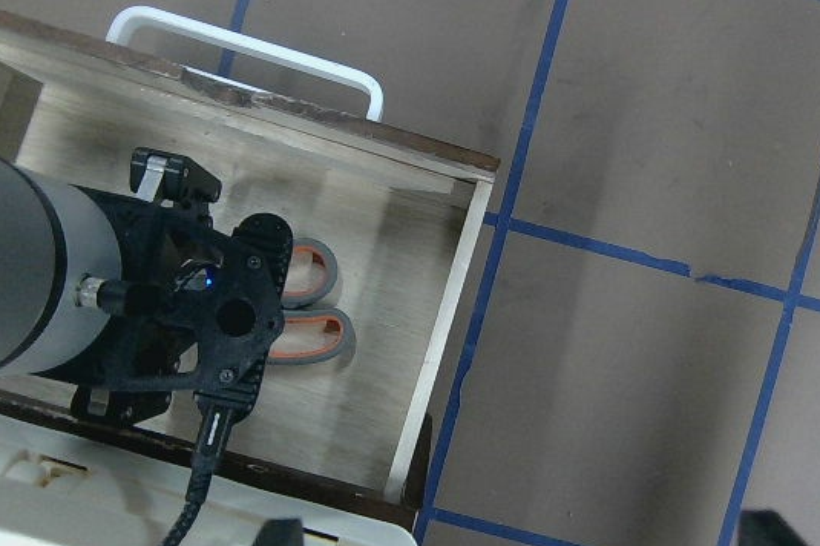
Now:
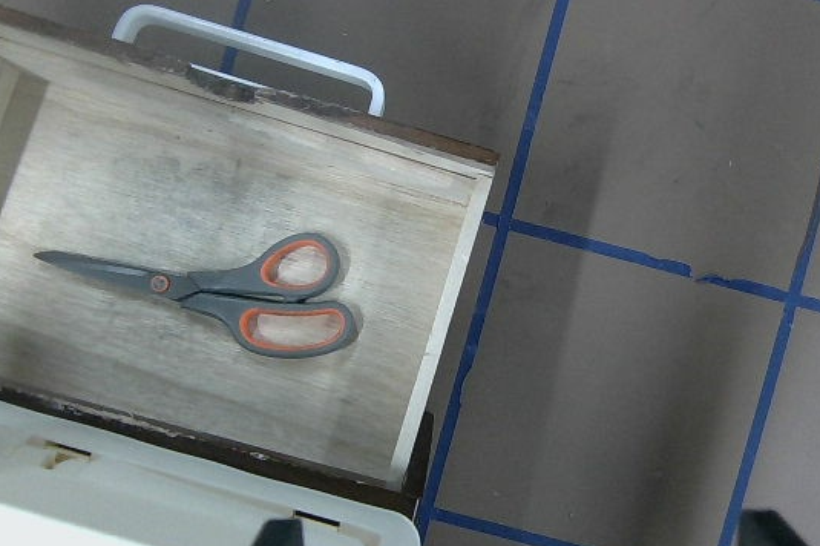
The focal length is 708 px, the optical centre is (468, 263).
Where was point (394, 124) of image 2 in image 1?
[393, 130]
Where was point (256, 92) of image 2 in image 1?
[253, 97]
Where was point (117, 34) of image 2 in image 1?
[111, 37]
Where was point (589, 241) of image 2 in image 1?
[589, 241]
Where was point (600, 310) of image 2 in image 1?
[599, 311]
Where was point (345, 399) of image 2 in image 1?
[344, 405]
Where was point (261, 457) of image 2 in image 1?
[259, 470]
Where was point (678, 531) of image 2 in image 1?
[677, 531]
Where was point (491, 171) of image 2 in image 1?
[491, 177]
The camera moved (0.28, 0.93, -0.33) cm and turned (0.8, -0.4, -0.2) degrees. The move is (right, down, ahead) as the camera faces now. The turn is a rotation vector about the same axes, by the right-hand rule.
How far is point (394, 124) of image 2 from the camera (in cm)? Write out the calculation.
In image 1: (393, 130)
Lens distortion: small
Corrected for the turn = (393, 130) rotated by (-0.8, 0.4, 0.2) degrees = (399, 140)
Disparity in y = 140 - 124 = 16 px
Pixels from centre = 140 - 263 = -123 px
Depth = (focal length * move down - pixels from centre * move ahead) / disparity = (708 * 0.93 - (-123) * (-0.33)) / 16 = (658.44 - 40.59) / 16 = 617.85 / 16 = 38.6 cm
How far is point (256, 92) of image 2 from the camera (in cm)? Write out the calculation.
In image 1: (253, 97)
Lens distortion: small
Corrected for the turn = (253, 97) rotated by (-0.8, 0.4, 0.2) degrees = (260, 107)
Disparity in y = 107 - 92 = 15 px
Pixels from centre = 107 - 263 = -156 px
Depth = (focal length * move down - pixels from centre * move ahead) / disparity = (708 * 0.93 - (-156) * (-0.33)) / 15 = (658.44 - 51.48) / 15 = 606.96 / 15 = 40.5 cm
